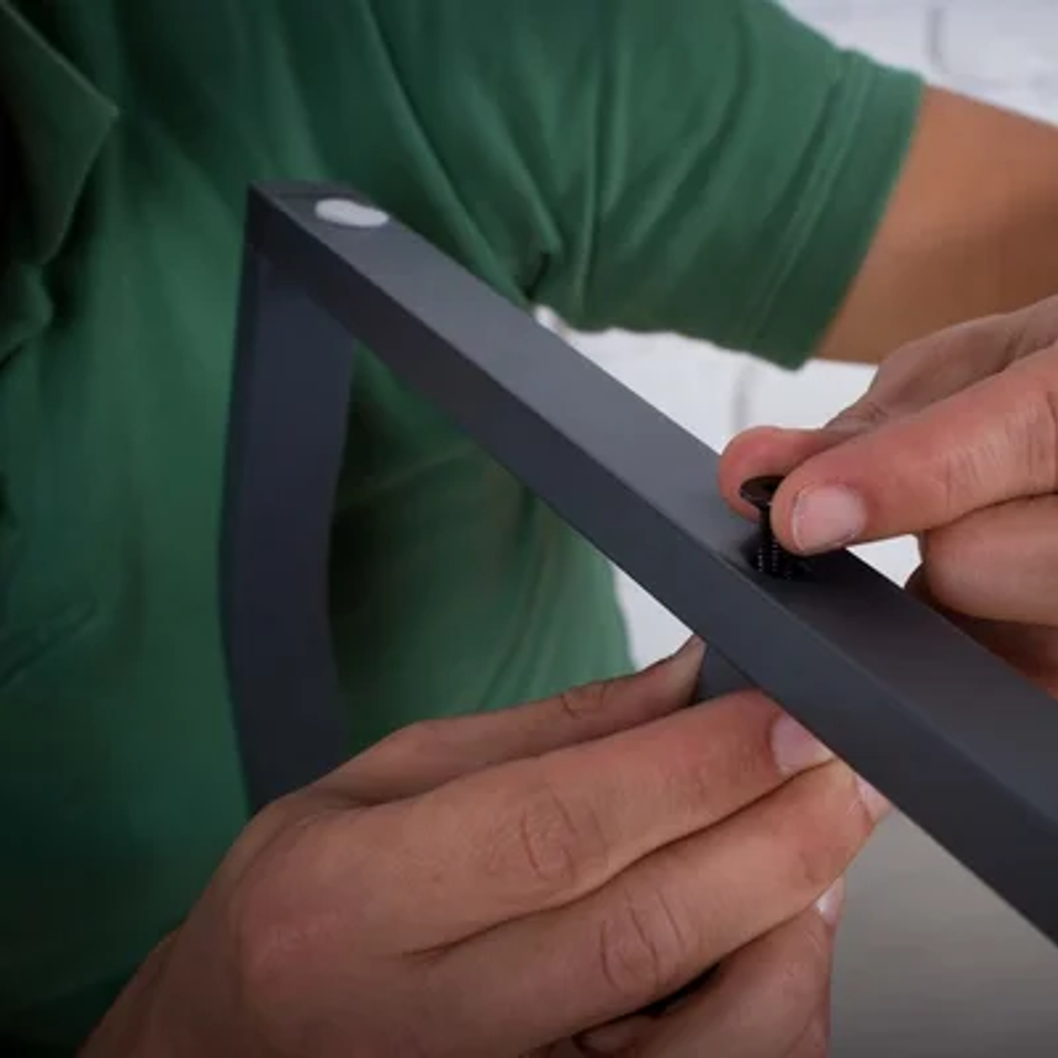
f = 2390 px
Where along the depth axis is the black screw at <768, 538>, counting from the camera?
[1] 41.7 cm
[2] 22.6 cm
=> [1]
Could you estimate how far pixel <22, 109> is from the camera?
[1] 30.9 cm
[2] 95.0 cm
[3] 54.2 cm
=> [3]
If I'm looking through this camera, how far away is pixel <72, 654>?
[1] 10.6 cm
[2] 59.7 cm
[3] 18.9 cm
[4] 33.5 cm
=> [2]
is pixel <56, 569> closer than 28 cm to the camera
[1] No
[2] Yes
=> [1]
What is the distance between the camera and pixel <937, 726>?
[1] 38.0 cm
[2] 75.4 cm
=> [1]
